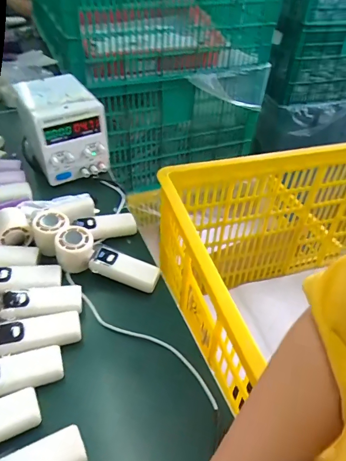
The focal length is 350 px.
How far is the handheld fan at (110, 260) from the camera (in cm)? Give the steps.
Edges: (54, 238), (154, 288)
True size ≈ 17.4 cm
Size in pixels = √((154 − 54)² + (288 − 238)²) = 112 px
Distance = focal length × true size / size in pixels = 350 × 17.4 / 112 = 54.4 cm
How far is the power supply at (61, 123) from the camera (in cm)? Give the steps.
Edges: (51, 76), (77, 179)
True size ≈ 21.6 cm
Size in pixels = √((77 − 51)² + (179 − 76)²) = 106 px
Distance = focal length × true size / size in pixels = 350 × 21.6 / 106 = 71.3 cm
